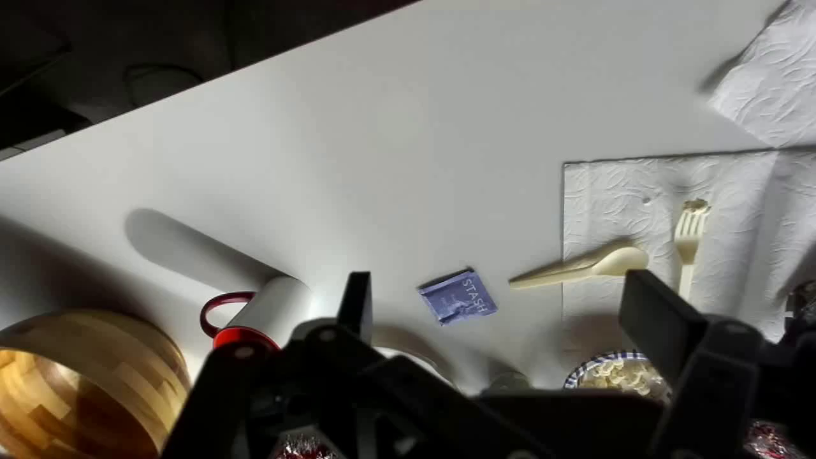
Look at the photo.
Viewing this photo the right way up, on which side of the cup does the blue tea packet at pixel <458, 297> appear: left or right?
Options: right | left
right
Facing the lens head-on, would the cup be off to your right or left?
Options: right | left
right
